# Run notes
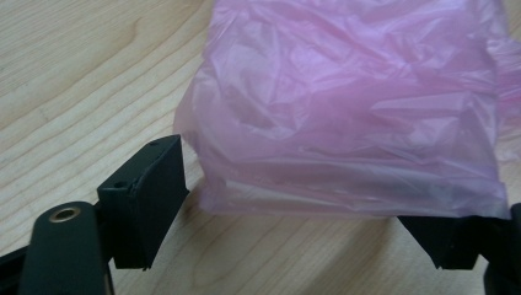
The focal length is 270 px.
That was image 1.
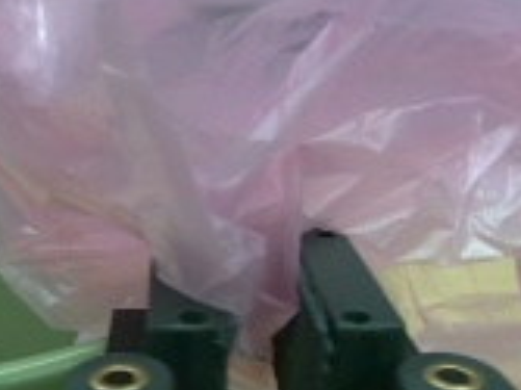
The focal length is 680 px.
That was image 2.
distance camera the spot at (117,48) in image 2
9.1 centimetres, roughly.
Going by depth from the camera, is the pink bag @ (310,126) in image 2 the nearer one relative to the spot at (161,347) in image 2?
No.
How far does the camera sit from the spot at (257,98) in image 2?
Looks like 10.1 centimetres.
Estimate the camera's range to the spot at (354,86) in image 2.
Roughly 10.3 centimetres.
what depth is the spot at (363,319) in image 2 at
It's roughly 8.1 centimetres from the lens.
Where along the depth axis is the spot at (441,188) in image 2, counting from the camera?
10.8 centimetres or so.
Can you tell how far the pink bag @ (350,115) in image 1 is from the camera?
Maybe 9.6 centimetres.
